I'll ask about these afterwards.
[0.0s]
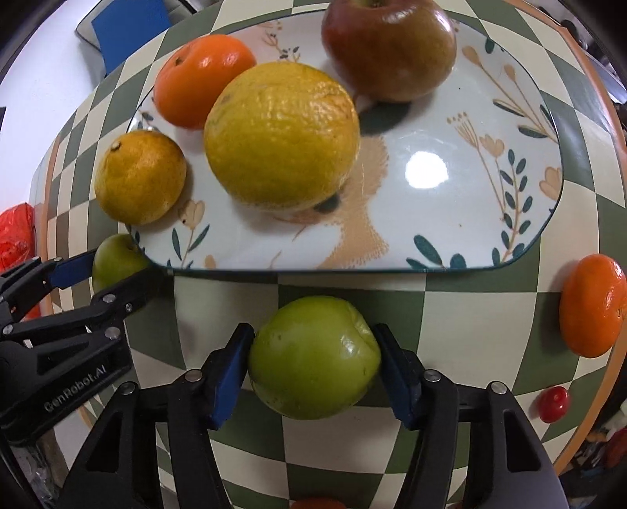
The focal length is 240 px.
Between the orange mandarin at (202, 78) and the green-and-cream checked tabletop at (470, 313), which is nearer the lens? orange mandarin
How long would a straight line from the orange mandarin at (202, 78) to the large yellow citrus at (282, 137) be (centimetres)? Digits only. 6.6
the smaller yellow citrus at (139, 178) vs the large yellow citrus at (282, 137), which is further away smaller yellow citrus
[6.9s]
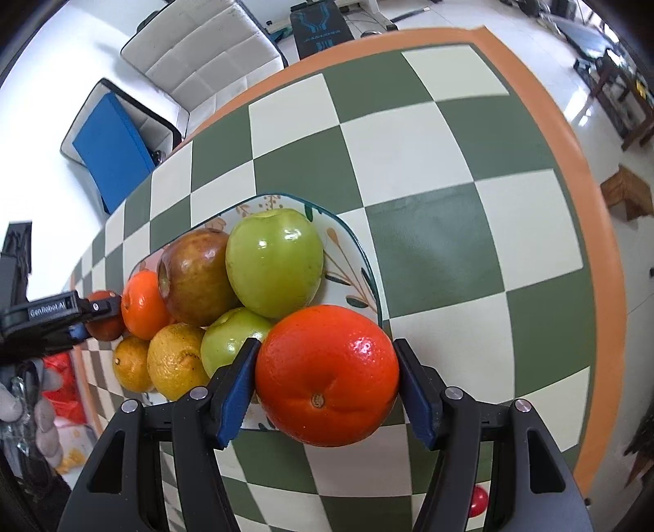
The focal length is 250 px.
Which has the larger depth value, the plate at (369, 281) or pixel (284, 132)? pixel (284, 132)
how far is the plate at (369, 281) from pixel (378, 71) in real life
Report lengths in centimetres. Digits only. 18.6
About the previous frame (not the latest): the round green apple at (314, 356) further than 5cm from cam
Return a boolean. true
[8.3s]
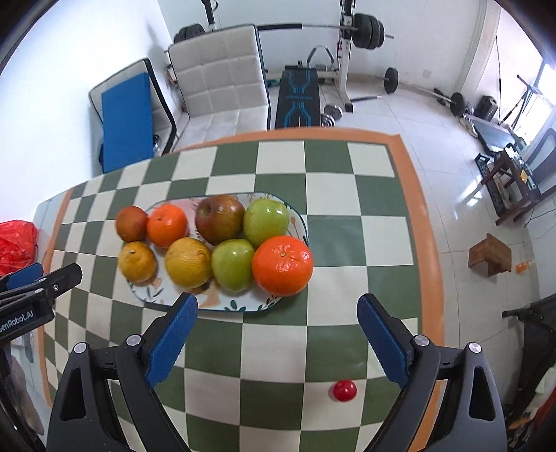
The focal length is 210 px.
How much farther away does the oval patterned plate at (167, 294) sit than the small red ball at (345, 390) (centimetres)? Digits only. 6.6
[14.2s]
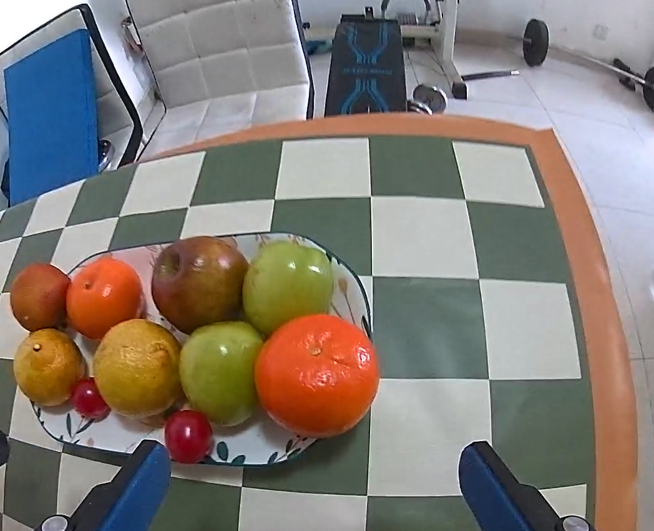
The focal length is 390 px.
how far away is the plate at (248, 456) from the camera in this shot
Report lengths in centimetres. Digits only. 19.4
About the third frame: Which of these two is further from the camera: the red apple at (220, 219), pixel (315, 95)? pixel (315, 95)
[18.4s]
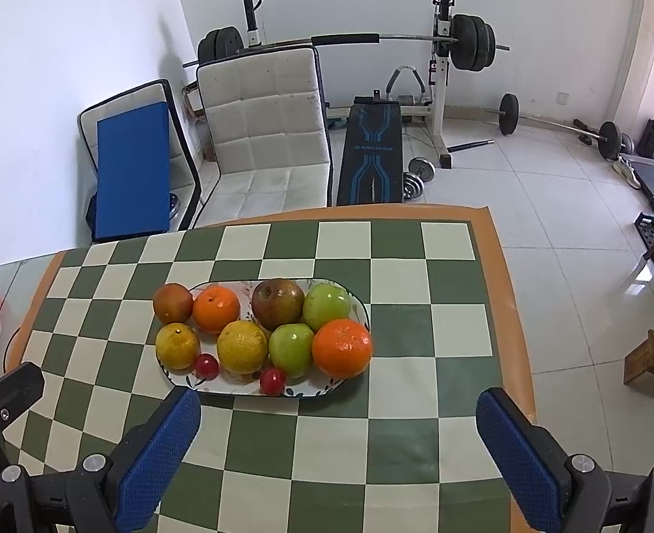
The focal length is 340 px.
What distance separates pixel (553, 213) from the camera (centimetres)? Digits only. 146.8
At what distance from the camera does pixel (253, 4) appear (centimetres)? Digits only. 136.9
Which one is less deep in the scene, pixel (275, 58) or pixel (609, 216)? pixel (275, 58)
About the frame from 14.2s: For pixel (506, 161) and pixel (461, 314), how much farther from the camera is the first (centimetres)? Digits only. 7.1
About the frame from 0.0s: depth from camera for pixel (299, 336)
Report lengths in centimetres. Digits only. 8.6
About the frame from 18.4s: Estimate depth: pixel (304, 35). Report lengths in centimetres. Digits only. 167.9
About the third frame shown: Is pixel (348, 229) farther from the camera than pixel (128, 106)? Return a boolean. false
